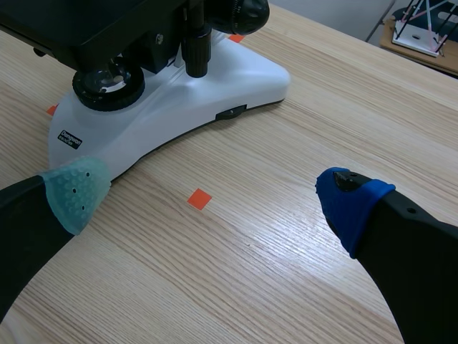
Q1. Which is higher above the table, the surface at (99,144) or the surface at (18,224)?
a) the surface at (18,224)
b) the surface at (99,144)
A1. a)

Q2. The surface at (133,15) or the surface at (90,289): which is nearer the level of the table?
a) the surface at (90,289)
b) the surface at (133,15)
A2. a)

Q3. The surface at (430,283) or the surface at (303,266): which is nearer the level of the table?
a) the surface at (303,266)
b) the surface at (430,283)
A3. a)

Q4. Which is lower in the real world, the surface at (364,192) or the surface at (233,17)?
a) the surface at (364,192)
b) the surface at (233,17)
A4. b)

